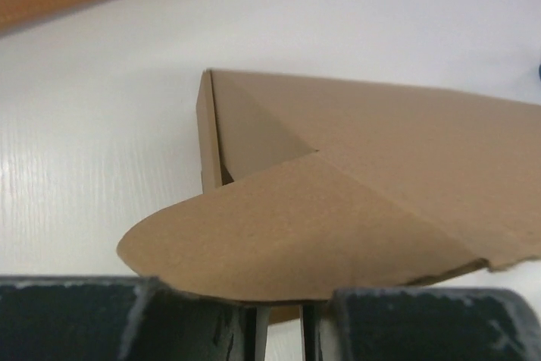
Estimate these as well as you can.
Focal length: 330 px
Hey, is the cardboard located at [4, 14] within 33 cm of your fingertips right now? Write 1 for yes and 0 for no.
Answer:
1
